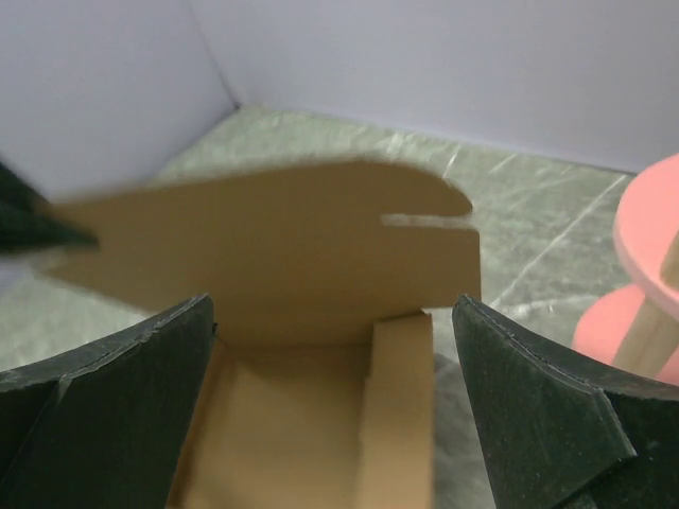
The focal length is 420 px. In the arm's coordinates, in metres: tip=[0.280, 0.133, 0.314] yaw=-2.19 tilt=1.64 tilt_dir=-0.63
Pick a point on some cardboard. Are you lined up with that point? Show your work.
Cardboard: at (312, 418)
Going straight down, the gripper lands at: (412, 483)
Error right in the picture ≈ -0.106 m
Error up in the picture ≈ 0.087 m
Picture right, in the arm's axes = (cos(yaw), sin(yaw)) = (cos(-2.19), sin(-2.19)) = (-0.580, -0.814)
Picture up, in the arm's axes = (-sin(yaw), cos(yaw)) = (0.814, -0.580)
Move = error right × picture right + error up × picture up = -0.106 × (-0.580, -0.814) + 0.087 × (0.814, -0.580) = (0.132, 0.036) m
New position = tip + move = (0.280, 0.133) + (0.132, 0.036) = (0.412, 0.169) m
Distance to move = √(0.132² + 0.036²) = 0.137 m
Lined up (within 0.02 m)? 0.137 ≥ 0.02, so no
